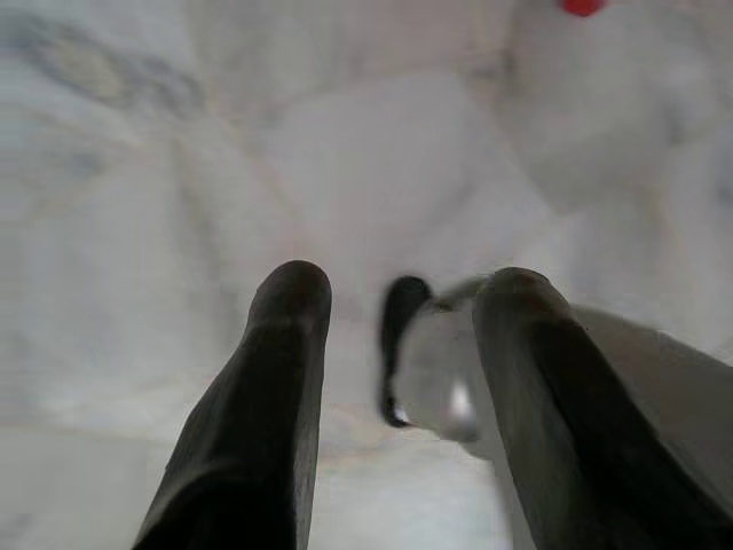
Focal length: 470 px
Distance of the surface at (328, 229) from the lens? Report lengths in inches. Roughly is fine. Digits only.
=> 24
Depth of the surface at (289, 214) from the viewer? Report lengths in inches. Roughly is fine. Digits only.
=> 24
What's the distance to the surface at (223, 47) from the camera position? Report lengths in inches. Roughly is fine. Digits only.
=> 24
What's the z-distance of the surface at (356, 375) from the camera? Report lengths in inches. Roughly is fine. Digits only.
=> 24
